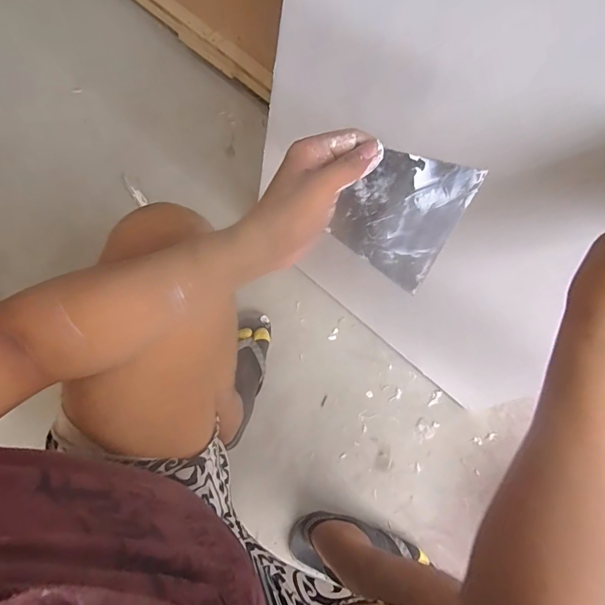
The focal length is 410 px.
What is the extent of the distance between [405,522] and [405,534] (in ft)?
0.07

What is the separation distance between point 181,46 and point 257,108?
0.823ft

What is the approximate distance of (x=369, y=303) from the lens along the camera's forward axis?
2.772 feet

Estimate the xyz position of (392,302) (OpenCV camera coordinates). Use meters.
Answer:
(0.181, 0.001, 0.821)

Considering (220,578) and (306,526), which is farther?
(306,526)

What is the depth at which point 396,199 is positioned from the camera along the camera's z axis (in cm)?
33.1

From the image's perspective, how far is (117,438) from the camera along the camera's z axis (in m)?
0.42

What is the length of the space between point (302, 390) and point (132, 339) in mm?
512

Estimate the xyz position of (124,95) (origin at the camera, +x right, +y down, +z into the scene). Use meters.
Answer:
(-0.457, -0.532, 1.053)

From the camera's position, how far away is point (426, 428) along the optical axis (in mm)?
815

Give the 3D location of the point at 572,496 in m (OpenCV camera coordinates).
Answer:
(0.181, 0.130, 0.275)

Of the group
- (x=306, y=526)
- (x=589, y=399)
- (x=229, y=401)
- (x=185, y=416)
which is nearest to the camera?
(x=589, y=399)

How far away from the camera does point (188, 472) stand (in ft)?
1.51

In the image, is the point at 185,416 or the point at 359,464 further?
the point at 359,464

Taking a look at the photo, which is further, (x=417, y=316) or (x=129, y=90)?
(x=129, y=90)

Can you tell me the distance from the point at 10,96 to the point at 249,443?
1.05 meters

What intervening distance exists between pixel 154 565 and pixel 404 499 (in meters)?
0.62

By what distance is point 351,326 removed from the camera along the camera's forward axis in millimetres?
866

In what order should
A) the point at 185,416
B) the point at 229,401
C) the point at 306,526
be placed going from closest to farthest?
the point at 185,416, the point at 229,401, the point at 306,526

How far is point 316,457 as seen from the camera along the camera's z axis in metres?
0.81

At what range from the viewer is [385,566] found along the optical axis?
58.1 cm

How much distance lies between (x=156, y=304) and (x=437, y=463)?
665 mm

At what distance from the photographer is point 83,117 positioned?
1.06 metres
